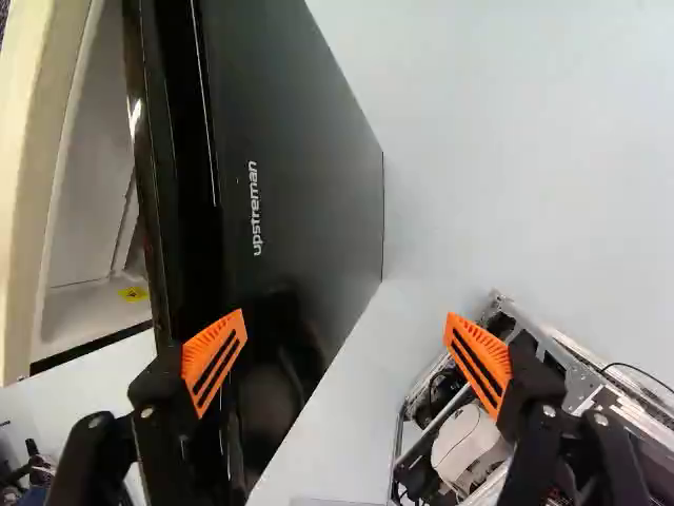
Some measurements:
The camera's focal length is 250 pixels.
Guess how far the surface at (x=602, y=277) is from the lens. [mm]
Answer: 744 millimeters, roughly.
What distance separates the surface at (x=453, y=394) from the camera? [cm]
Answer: Roughly 79.3 centimeters from the viewpoint.
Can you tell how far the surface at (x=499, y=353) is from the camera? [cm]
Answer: 13.4 centimeters from the camera.
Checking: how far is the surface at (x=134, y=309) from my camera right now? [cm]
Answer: It's roughly 35.3 centimeters from the lens.
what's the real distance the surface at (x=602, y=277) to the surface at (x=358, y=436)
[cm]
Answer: approx 104.0 centimeters
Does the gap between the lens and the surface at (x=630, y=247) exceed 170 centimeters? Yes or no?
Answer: no
